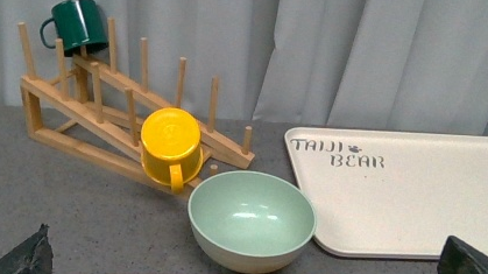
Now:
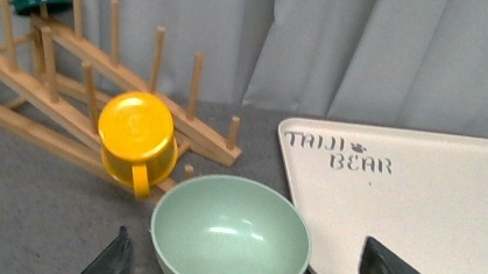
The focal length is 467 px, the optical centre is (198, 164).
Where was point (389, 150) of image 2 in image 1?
[382, 150]
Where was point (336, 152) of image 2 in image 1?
[335, 153]
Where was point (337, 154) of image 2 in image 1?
[336, 155]
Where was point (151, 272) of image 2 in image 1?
[189, 250]
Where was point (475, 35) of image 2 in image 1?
[446, 48]
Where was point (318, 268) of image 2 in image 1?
[324, 241]
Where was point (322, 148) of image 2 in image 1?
[323, 151]
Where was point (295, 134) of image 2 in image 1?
[299, 141]
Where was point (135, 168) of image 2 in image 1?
[172, 167]
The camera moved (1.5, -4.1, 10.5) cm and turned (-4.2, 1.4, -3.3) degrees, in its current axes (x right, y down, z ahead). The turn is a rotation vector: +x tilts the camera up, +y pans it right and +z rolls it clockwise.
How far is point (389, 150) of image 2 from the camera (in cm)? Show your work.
In image 1: (382, 150)
Lens distortion: small
Corrected for the turn = (382, 150) rotated by (4.2, -1.4, 3.3) degrees = (371, 126)
Parallax in y = 126 − 150 = -24 px
Pixels from centre = 126 − 164 = -38 px
Depth = (focal length × move down − pixels from centre × move ahead) ÷ parallax = (467 × (-4.1) − (-38) × 10.5) ÷ (-24) = (-1914.7 − (-399)) ÷ (-24) = -1515.7 ÷ (-24) = 63.2 cm
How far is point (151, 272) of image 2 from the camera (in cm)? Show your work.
In image 1: (189, 250)
Lens distortion: small
Corrected for the turn = (189, 250) rotated by (4.2, -1.4, 3.3) degrees = (174, 214)
Parallax in y = 214 − 272 = -58 px
Pixels from centre = 214 − 164 = 50 px
Depth = (focal length × move down − pixels from centre × move ahead) ÷ parallax = (467 × (-4.1) − 50 × 10.5) ÷ (-58) = (-1914.7 − 525) ÷ (-58) = -2439.7 ÷ (-58) = 42.1 cm
